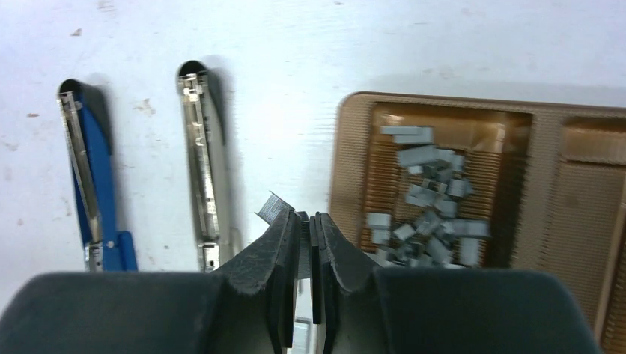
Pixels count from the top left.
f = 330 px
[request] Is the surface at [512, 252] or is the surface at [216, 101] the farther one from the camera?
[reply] The surface at [216, 101]
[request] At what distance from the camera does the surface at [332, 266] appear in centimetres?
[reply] Around 8.1 cm
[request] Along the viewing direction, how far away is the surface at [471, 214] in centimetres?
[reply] Around 23.7 cm
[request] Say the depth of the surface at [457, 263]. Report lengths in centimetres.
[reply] Around 23.8 cm
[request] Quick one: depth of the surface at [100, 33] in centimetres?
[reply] Around 28.7 cm
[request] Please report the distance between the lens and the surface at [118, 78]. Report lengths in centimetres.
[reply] Around 28.8 cm
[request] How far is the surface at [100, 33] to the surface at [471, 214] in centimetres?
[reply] Around 34.8 cm
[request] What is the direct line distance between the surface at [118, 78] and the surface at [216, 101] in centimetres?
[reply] Around 10.7 cm
